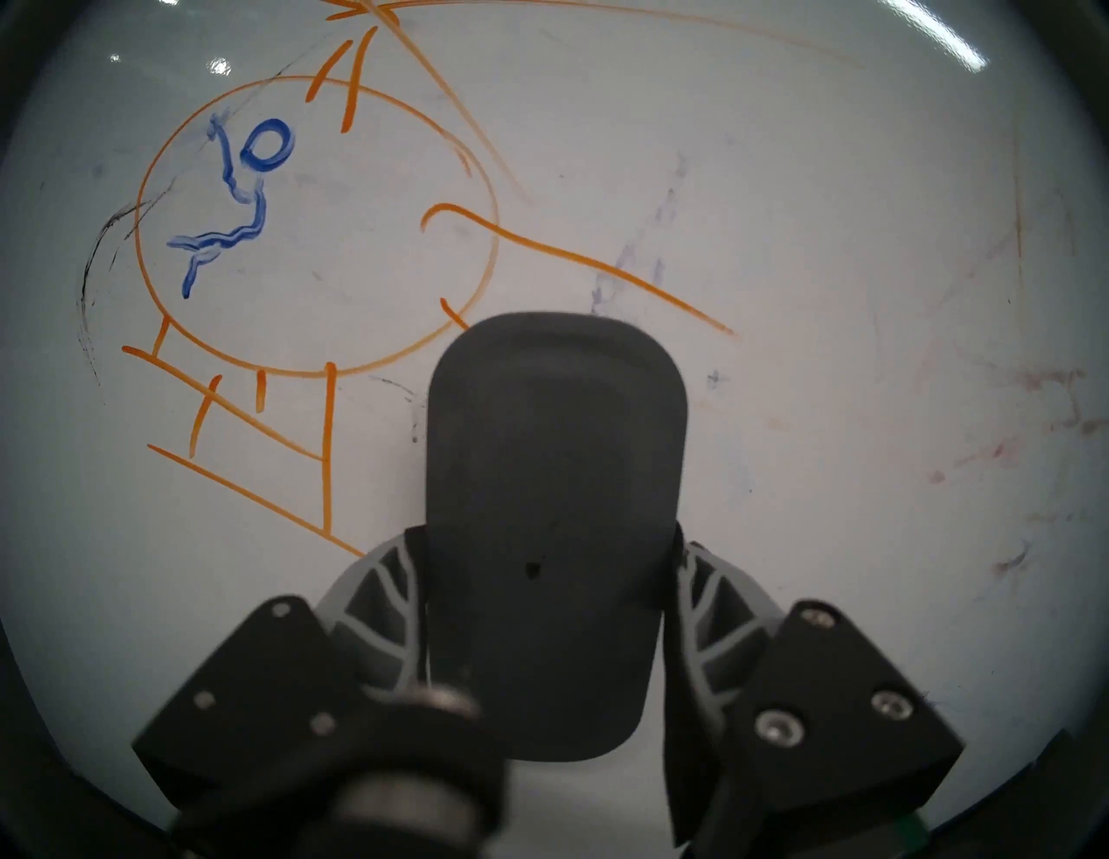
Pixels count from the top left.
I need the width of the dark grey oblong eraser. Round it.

about 6 centimetres

